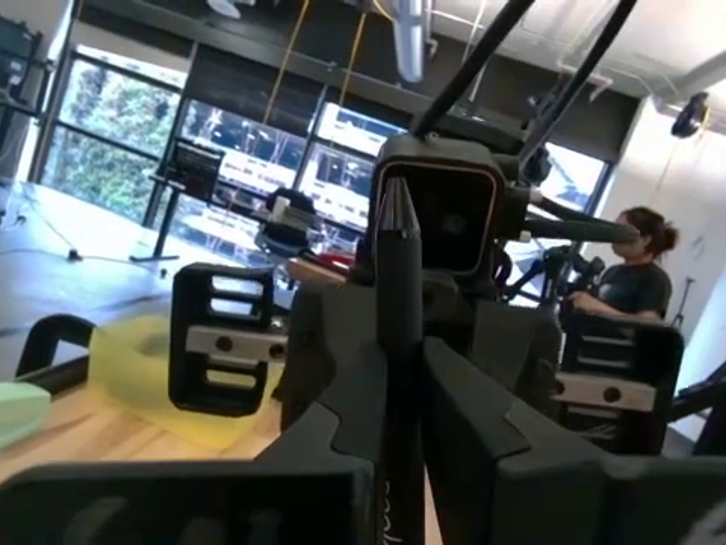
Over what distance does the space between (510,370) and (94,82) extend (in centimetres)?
522.9

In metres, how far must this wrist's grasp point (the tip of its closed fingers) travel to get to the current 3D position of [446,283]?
0.08

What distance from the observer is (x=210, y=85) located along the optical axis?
14.377 feet

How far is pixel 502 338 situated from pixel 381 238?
0.08 m

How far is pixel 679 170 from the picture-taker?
4152 mm

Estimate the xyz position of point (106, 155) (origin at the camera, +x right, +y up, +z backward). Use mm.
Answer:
(-2354, 1076, -4438)

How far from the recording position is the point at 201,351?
0.609 ft

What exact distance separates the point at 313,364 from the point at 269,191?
4.29 m

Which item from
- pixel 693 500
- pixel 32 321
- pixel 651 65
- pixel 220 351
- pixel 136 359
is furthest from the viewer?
pixel 651 65

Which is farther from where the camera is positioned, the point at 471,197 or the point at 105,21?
the point at 105,21

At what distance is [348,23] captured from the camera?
4.29m

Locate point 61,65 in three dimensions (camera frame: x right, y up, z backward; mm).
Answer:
(-2756, 1885, -4398)

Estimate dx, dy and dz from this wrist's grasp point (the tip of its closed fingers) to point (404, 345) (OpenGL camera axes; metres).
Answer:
(0.000, 0.005, 0.010)

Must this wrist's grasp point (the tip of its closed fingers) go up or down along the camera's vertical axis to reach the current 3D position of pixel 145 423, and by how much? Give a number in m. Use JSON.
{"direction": "down", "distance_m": 0.133}

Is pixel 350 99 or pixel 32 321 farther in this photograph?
pixel 350 99

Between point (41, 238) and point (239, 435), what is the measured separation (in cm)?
400.3

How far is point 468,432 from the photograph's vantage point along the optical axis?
73mm

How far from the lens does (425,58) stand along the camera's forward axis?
4.25 meters

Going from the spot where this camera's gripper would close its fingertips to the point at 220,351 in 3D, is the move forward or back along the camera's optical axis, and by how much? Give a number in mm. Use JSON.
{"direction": "forward", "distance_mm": 75}

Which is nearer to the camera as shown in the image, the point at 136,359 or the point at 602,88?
the point at 136,359

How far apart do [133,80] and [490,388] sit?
16.785ft

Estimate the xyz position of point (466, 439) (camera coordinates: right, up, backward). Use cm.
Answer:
(1.6, -2.5, -7.4)

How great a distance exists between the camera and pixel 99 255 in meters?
3.87

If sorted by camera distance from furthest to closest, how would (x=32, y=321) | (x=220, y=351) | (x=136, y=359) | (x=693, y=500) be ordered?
1. (x=32, y=321)
2. (x=136, y=359)
3. (x=220, y=351)
4. (x=693, y=500)

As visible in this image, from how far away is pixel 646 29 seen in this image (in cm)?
357.0

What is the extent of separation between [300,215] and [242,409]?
375.6cm

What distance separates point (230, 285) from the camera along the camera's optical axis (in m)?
0.18
